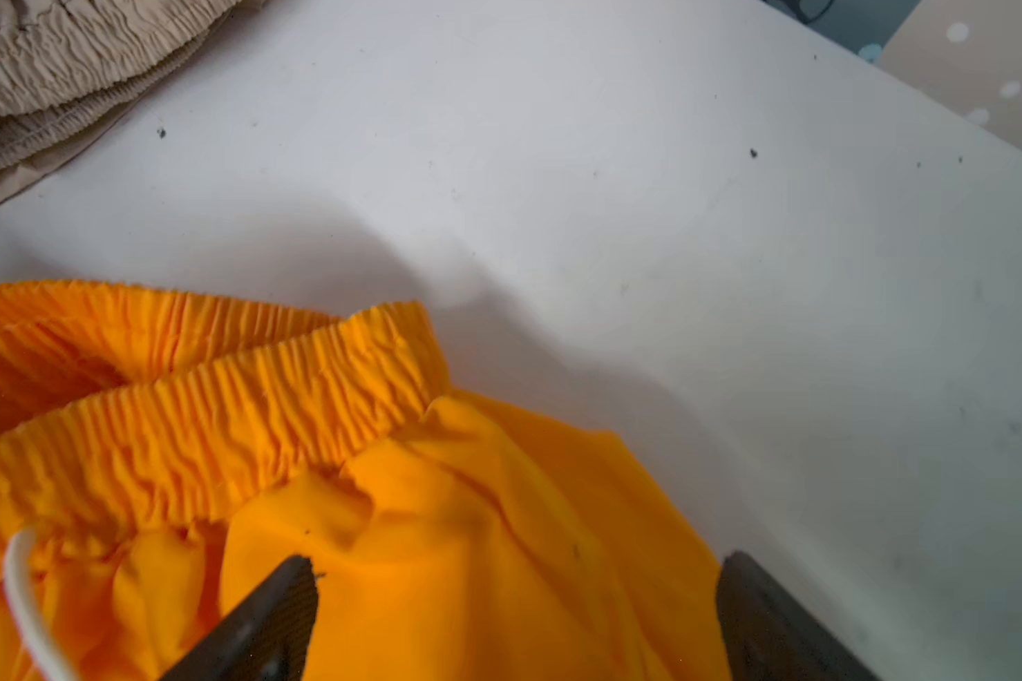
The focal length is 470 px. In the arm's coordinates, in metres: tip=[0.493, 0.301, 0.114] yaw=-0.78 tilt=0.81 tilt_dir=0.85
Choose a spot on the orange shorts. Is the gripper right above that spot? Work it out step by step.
Orange shorts: at (431, 548)
Spot straight below the gripper: (521, 553)
Error right in the image ≈ -0.025 m
Error up in the image ≈ 0.002 m
Image right, in the arm's axes = (cos(yaw), sin(yaw)) = (cos(-0.78), sin(-0.78)) = (0.711, -0.703)
Image up, in the arm's axes = (-sin(yaw), cos(yaw)) = (0.703, 0.711)
Move = error right × image right + error up × image up = -0.025 × (0.711, -0.703) + 0.002 × (0.703, 0.711) = (-0.016, 0.019) m
Goal = tip + move = (0.493, 0.301) + (-0.016, 0.019) = (0.477, 0.320) m
Length of the move = √((-0.016)² + 0.019²) = 0.025 m
Lined up (within 0.02 m)? 0.025 ≥ 0.02, so no
